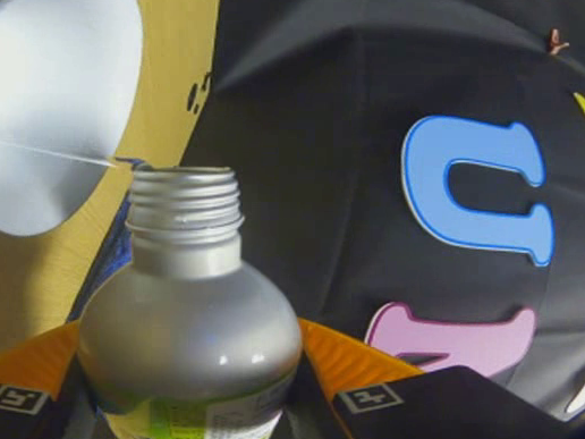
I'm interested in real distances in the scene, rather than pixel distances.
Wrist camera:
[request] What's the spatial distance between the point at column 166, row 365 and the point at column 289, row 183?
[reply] 18.0 inches
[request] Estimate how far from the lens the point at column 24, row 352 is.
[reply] 3.1 inches
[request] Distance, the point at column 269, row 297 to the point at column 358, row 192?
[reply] 16.9 inches
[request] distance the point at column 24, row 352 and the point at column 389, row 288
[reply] 18.5 inches
